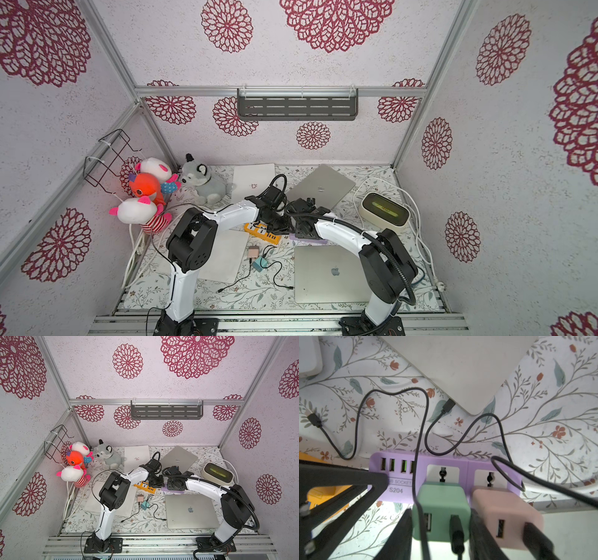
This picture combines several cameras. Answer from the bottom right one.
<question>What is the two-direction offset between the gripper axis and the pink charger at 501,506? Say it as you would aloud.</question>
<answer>right forty-five millimetres and up eight millimetres</answer>
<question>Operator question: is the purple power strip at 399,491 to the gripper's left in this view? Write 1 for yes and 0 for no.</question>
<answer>1</answer>
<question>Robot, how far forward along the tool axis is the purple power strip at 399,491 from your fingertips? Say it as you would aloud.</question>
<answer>thirty-six millimetres</answer>
